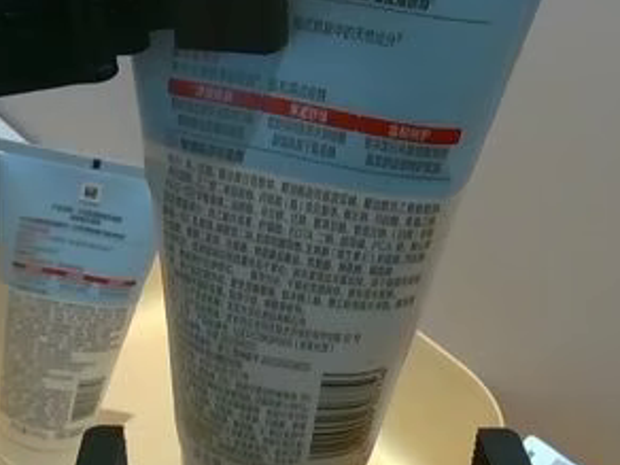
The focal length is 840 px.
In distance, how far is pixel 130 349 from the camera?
507 millimetres

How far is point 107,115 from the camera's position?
62.5cm

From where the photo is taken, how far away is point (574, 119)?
39.9 cm

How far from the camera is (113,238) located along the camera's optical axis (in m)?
0.349

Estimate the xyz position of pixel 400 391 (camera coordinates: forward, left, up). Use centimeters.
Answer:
(48.5, -5.2, -9.3)

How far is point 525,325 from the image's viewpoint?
43.7cm

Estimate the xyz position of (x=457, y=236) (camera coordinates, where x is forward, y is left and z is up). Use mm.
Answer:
(452, -78, -3)

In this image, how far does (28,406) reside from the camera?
37.9cm

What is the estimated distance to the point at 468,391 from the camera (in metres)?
0.454

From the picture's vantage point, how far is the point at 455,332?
0.465 meters

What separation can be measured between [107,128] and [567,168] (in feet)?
1.173

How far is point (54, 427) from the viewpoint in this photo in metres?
0.387

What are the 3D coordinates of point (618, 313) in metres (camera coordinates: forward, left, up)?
(0.403, -0.145, -0.039)
